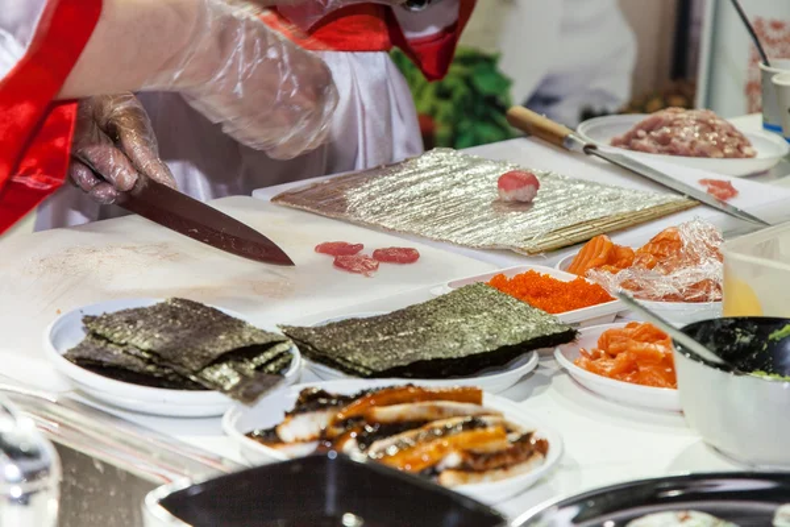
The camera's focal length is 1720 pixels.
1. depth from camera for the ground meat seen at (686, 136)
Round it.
That's 169 cm.
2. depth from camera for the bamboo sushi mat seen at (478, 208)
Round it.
That's 147 cm.
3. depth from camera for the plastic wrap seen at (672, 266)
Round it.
That's 126 cm.
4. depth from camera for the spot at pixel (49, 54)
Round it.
That's 124 cm.
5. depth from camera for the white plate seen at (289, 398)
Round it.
That's 105 cm.
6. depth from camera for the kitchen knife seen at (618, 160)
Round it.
That's 161 cm.
